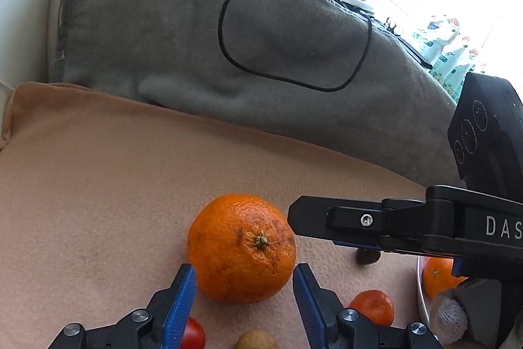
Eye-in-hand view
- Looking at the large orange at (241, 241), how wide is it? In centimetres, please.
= 6.7
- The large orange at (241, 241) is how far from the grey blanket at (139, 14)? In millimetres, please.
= 239
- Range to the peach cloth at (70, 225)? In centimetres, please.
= 14.2
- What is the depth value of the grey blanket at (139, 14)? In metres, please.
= 0.167
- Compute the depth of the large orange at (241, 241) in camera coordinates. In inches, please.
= 5.2
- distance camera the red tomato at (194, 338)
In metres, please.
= 0.114
